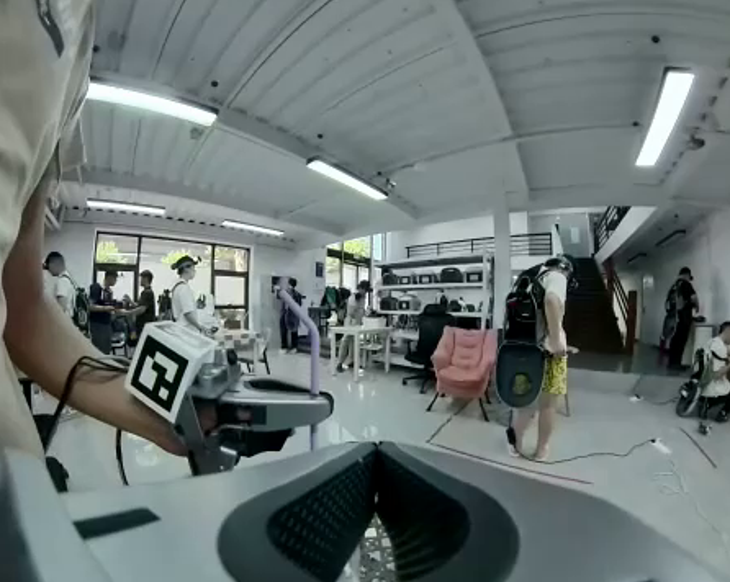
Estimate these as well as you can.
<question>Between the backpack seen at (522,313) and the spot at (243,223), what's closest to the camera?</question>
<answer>The backpack seen at (522,313)</answer>
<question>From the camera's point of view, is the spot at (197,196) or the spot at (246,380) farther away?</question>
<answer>The spot at (197,196)</answer>
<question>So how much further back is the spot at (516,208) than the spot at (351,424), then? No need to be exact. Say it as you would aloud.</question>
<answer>One hundred twenty-four centimetres</answer>
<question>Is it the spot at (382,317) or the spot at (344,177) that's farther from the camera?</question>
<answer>The spot at (382,317)</answer>
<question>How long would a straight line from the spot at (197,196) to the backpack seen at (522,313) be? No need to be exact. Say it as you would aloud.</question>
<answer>Four hundred forty-four centimetres</answer>
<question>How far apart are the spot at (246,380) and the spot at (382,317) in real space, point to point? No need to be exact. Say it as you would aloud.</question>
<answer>Three hundred sixty-three centimetres</answer>
